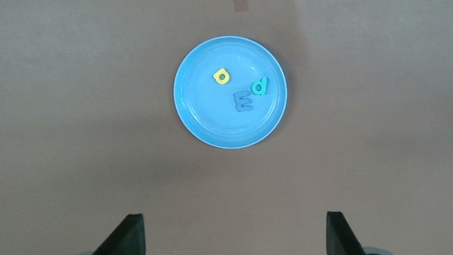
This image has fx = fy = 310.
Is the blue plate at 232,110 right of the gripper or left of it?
Left.
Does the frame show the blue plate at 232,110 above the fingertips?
Yes.
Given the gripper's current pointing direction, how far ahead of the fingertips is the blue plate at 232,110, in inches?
16 inches.
